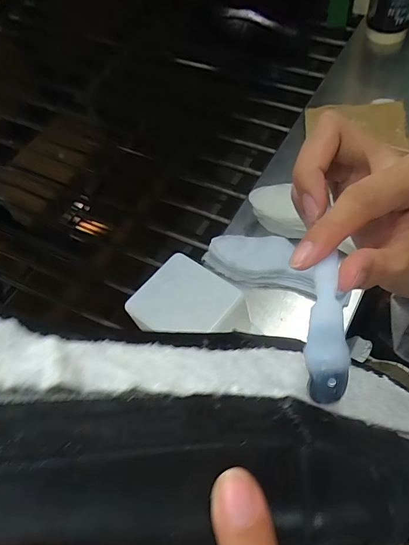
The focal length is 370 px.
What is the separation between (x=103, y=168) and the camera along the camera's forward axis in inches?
44.96

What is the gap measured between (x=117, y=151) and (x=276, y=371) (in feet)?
4.02

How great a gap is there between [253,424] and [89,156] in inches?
45.43

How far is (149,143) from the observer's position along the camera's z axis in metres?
1.20

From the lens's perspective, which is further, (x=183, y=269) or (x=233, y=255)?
(x=233, y=255)

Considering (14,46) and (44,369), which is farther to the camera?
(14,46)

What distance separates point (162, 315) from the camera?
0.42 metres

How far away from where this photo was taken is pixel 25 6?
125.4 cm

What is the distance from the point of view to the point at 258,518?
0.297ft

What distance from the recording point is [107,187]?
113.4 centimetres

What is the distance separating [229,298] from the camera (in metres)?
0.41

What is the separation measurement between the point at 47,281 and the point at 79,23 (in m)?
0.72

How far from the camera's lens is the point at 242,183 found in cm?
111.4

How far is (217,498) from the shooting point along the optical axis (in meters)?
0.10

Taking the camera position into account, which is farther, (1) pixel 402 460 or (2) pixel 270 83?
(2) pixel 270 83

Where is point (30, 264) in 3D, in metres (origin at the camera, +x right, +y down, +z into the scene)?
(-0.449, -0.004, 1.075)

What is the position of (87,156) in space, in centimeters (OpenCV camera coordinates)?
(-31.1, -30.4, 115.8)

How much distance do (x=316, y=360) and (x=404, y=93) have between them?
0.92m

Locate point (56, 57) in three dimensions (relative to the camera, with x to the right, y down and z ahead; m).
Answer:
(-0.424, -0.623, 1.321)

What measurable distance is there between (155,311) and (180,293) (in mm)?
35

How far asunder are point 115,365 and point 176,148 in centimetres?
112.1

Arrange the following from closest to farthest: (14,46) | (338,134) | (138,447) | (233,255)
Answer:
1. (138,447)
2. (338,134)
3. (233,255)
4. (14,46)

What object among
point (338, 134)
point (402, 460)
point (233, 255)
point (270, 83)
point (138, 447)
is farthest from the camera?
point (270, 83)
